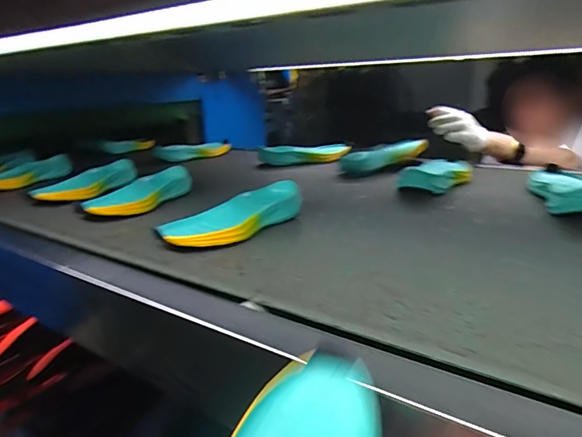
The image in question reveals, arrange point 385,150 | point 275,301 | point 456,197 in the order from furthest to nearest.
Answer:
point 385,150 > point 456,197 > point 275,301

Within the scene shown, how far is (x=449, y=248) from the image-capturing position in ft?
1.705

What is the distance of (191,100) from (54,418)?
89.4 cm

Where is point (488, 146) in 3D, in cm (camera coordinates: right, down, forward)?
(43.6, -15.9, 97.0)

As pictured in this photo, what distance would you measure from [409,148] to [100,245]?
0.679 m

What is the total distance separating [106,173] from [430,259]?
657 mm

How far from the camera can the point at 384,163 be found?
0.937 m

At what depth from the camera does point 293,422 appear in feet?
0.911

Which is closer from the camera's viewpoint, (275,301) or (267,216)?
(275,301)

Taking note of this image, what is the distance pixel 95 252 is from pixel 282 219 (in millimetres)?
242

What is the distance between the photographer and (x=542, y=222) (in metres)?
0.597

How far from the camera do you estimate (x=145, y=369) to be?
0.876 metres

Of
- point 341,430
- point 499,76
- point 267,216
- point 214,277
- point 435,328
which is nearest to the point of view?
point 341,430

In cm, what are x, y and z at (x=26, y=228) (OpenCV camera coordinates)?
(-38.7, 1.4, 64.4)

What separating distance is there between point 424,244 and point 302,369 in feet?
0.957

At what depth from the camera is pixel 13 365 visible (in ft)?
3.770

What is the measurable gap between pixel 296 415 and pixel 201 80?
1.194m

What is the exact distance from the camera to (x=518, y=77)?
1.313 m

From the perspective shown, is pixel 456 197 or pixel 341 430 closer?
pixel 341 430

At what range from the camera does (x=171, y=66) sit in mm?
1168

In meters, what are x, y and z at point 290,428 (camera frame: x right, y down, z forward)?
(0.000, 0.132, 0.276)

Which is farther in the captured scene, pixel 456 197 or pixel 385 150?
pixel 385 150

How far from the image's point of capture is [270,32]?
1.459 meters
